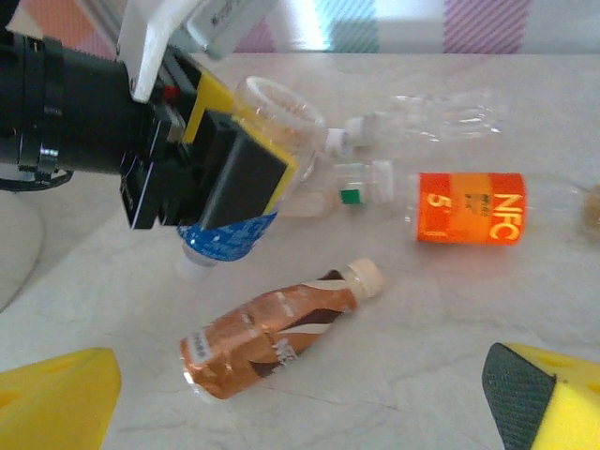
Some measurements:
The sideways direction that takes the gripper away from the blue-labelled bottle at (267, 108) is right.
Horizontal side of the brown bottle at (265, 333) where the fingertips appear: right
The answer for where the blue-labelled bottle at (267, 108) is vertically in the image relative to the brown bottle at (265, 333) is up.
